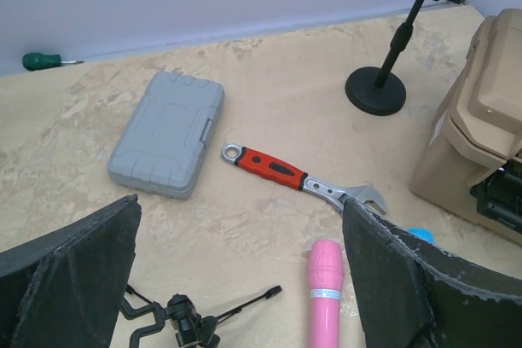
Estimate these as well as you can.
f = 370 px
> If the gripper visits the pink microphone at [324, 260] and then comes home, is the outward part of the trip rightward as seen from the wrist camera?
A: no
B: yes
B
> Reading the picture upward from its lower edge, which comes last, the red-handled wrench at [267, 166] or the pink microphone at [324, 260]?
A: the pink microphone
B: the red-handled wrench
B
